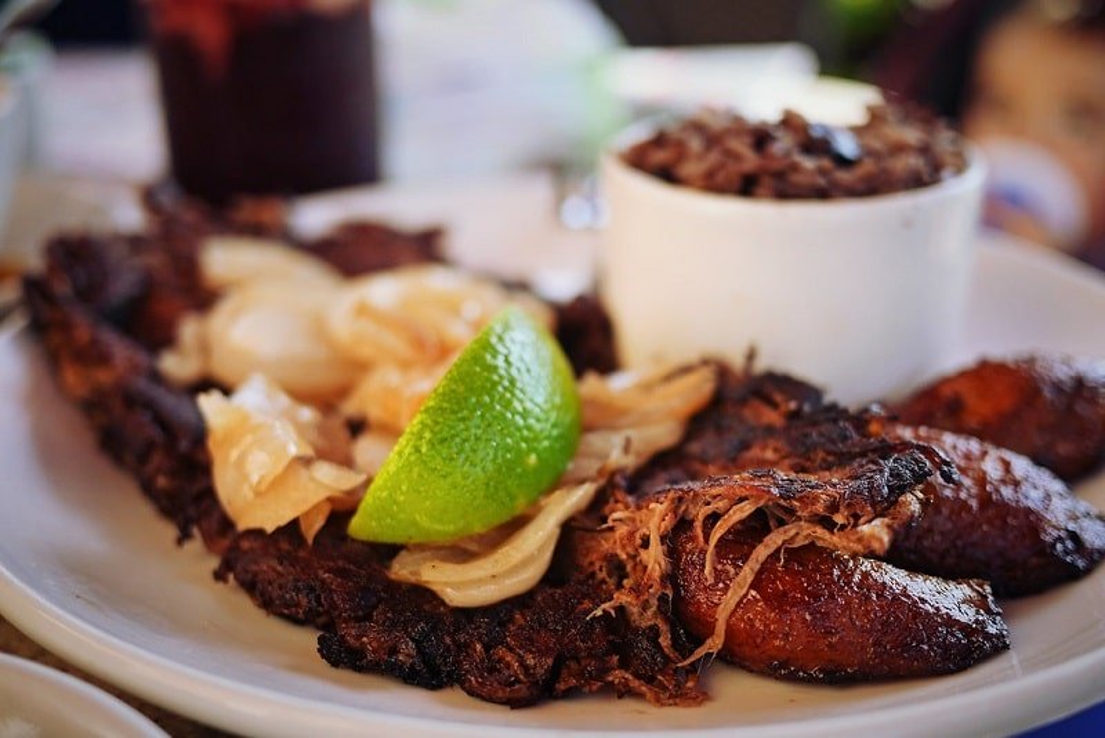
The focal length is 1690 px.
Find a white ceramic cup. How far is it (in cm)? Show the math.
Location: (790, 278)
Opposite edges: (602, 264), (964, 292)
Size in the image = sqrt((964 - 602)^2 + (292 - 264)^2) = 363 px
True size: about 8.4 cm
Depth = focal length * true size / size in the image = 1690 * 8.4 / 363 = 39.1 cm
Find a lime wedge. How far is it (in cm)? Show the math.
Location: (479, 441)
Opposite edges: (388, 541), (560, 347)
Size in the image = sqrt((560 - 388)^2 + (541 - 347)^2) = 259 px
True size: about 5.0 cm
Depth = focal length * true size / size in the image = 1690 * 5.0 / 259 = 32.6 cm
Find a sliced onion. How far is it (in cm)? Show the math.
Location: (499, 560)
Opposite edges: (399, 579), (598, 485)
Size in the image = sqrt((598 - 399)^2 + (579 - 485)^2) = 220 px
True size: about 4.2 cm
Depth = focal length * true size / size in the image = 1690 * 4.2 / 220 = 32.3 cm
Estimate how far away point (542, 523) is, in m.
0.325
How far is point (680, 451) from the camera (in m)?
0.353
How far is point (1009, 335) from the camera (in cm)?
46.6
